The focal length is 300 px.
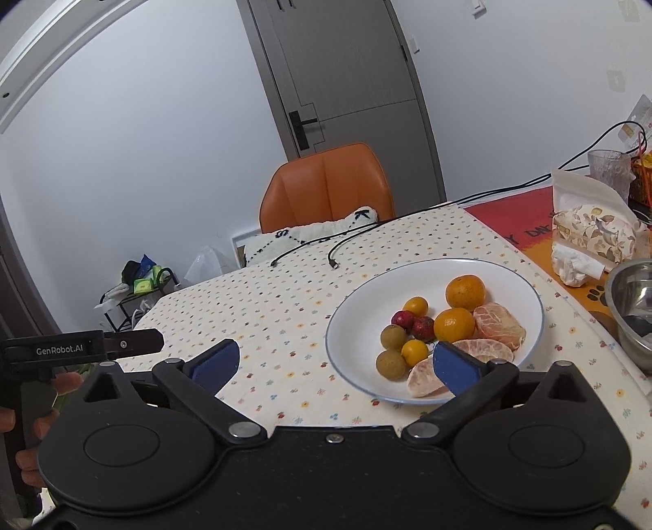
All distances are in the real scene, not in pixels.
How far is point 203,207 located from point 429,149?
1.448 metres

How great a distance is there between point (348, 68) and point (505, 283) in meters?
1.683

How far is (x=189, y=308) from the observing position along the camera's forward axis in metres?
0.544

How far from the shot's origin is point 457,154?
4.779ft

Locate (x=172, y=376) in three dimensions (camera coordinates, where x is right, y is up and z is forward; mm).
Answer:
(-47, -31, 75)

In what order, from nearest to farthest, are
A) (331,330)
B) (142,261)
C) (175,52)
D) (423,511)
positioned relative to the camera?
(423,511) → (331,330) → (175,52) → (142,261)

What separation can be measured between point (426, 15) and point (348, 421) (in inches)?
64.92

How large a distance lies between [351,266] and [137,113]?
1874 mm

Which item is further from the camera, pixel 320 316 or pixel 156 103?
pixel 156 103

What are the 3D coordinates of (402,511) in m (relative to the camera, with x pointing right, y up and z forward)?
(0.011, -0.038, 0.036)

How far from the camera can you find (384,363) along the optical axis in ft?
0.824

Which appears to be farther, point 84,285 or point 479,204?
point 84,285

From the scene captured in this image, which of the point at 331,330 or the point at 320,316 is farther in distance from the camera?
the point at 320,316

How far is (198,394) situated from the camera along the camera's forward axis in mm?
68

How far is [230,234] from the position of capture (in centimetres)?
183.9

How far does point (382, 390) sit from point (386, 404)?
2.7 cm

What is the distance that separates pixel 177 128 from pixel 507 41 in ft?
5.775

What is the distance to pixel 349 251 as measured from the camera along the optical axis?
55.4 centimetres

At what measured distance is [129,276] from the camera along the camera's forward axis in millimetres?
1711

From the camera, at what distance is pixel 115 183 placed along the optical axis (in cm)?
160.1

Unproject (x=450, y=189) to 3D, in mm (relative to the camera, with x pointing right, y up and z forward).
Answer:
(701, 483, 1717)

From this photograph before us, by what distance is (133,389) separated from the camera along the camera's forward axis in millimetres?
64

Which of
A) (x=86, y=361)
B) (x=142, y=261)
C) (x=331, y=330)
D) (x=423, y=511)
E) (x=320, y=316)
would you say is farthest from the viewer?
(x=142, y=261)
